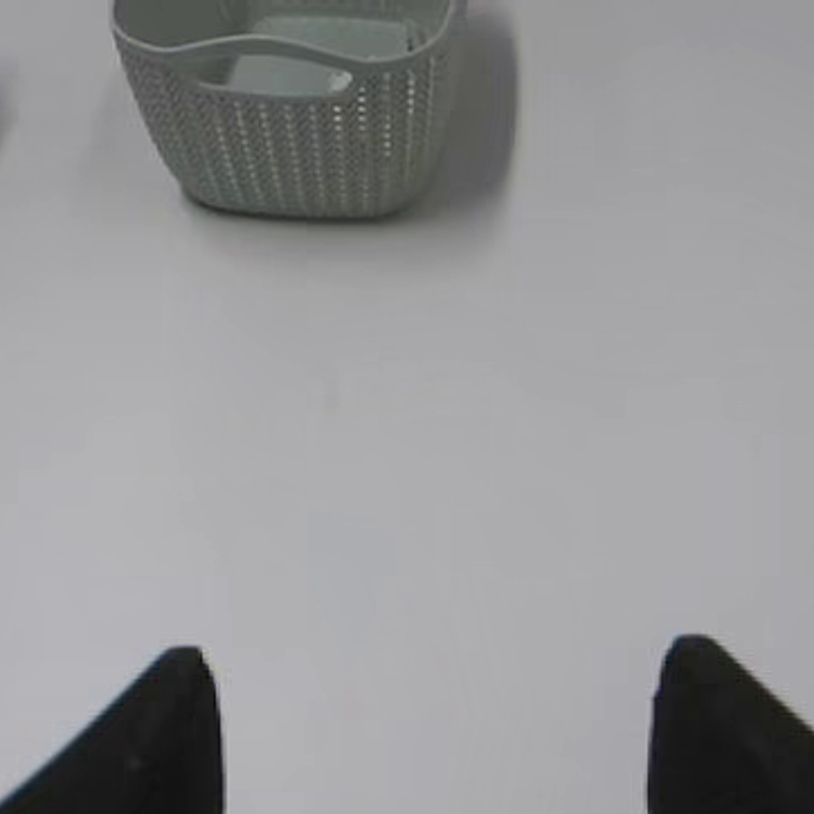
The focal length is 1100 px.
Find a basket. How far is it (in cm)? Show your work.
Location: (284, 106)
Edge pixels: (140, 109), (450, 109)
Apparent size = 450 - 140 = 310 px
Real size ≈ 13.4 cm
Depth = focal length * real size / apparent size = 1100 * 13.4 / 310 = 47.5 cm
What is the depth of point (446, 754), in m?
0.352
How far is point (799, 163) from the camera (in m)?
0.544
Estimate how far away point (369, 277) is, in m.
0.492
